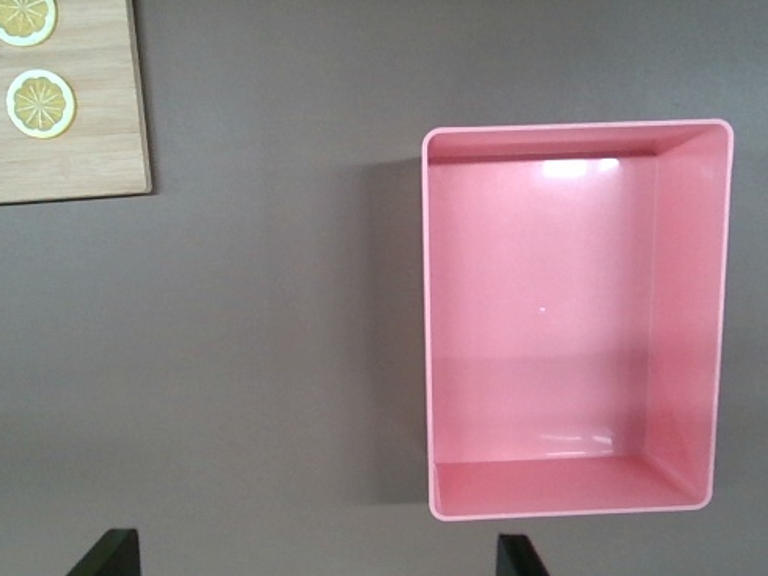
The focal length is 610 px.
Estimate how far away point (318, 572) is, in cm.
62.8
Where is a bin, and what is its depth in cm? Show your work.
Location: (572, 487)
Edge pixels: (426, 324), (723, 316)
Size in the image = √((723 - 426)² + (324 - 316)²) = 297 px
Real size ≈ 25.4 cm
Depth = focal length × real size / size in the image = 610 × 25.4 / 297 = 52.2 cm
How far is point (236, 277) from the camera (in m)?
0.578
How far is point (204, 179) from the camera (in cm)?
56.3
